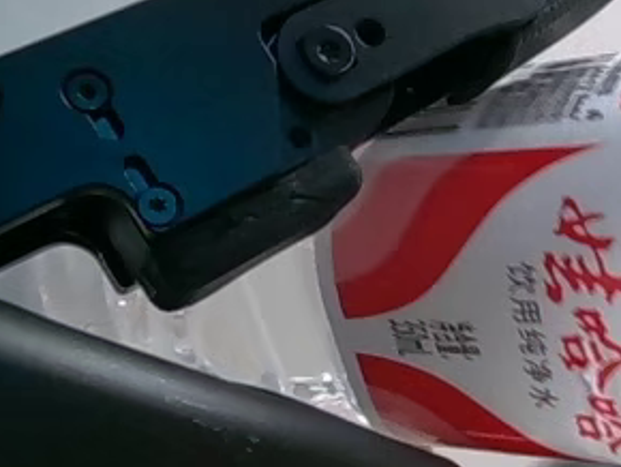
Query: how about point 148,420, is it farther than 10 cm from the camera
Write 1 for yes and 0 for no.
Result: 0
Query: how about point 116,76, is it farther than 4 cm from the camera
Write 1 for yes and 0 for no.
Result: 1
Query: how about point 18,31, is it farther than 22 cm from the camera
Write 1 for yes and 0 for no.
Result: 0
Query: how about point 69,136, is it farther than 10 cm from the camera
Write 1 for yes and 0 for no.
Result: 0
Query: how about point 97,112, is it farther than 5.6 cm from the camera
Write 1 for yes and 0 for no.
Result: 1
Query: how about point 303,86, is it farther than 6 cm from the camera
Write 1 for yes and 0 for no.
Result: 1
